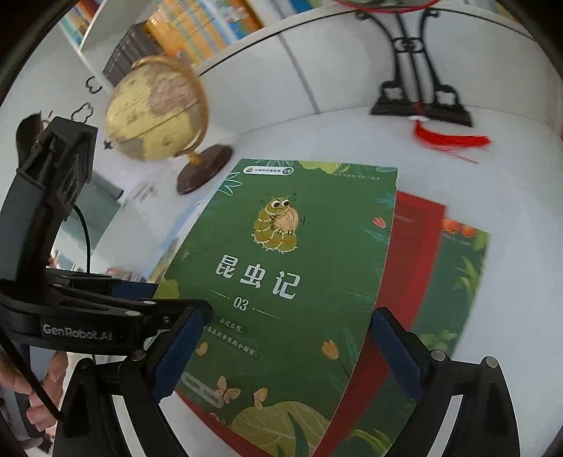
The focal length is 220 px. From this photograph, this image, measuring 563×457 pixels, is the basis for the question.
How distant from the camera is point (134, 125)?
219 millimetres

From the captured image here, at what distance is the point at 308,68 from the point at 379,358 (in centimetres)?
39.1

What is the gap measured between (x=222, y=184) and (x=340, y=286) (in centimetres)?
15.9

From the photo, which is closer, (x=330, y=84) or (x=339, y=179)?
(x=339, y=179)

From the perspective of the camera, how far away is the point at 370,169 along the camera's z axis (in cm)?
16.7

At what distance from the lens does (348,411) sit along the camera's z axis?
0.301ft

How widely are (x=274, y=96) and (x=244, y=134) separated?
4.70 inches

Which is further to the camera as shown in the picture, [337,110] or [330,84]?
[337,110]

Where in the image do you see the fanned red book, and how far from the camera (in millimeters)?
(415,246), 125 millimeters

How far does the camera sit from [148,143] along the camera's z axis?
0.829 ft

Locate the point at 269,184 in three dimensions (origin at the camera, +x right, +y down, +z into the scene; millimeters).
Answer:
(-13, -59, 192)

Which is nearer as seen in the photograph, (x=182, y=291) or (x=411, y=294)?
(x=411, y=294)

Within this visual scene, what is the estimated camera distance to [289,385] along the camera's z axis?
105 mm

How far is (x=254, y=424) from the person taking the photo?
9.7cm

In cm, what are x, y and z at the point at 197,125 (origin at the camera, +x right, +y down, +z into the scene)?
(-13.8, -19.6, 28.7)

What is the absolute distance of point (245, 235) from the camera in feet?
0.553

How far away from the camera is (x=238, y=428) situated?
0.098 metres

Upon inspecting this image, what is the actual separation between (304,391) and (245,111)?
1.505 feet

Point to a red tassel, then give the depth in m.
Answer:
[437,139], 0.177 m
